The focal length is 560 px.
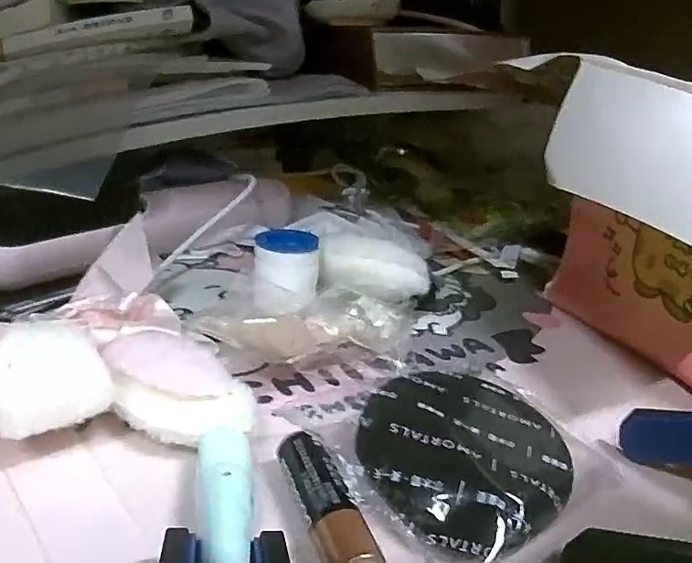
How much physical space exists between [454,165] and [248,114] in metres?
0.23

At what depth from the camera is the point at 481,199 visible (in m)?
0.44

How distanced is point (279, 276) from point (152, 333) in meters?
0.07

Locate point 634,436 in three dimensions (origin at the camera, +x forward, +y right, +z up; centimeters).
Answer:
(18.1, 10.8, -4.8)

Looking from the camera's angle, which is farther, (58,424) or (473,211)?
(473,211)

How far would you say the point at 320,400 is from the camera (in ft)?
0.63

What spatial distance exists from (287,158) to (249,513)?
0.36 meters

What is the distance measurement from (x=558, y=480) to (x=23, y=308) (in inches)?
8.72

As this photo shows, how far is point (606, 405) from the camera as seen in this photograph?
21.8cm

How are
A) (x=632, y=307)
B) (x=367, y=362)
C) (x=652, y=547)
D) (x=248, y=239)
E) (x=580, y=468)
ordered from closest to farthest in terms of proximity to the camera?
(x=652, y=547) → (x=580, y=468) → (x=367, y=362) → (x=632, y=307) → (x=248, y=239)

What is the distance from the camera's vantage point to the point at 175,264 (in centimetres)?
29.0

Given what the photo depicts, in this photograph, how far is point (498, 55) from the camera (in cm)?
42.9

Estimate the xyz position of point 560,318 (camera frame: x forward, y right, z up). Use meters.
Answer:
(0.294, 0.118, -0.015)

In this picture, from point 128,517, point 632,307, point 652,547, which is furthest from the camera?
point 632,307

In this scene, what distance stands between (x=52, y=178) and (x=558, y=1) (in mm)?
777

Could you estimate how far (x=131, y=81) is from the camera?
0.31m

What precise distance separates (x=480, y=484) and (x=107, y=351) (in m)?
0.11

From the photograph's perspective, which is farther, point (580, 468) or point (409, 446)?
point (580, 468)

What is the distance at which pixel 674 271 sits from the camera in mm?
247

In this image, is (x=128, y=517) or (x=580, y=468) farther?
(x=580, y=468)

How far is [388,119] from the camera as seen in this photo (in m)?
0.48

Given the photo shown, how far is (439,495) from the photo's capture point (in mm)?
125

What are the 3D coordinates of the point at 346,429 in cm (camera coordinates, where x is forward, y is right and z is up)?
(17.8, 0.1, -4.7)
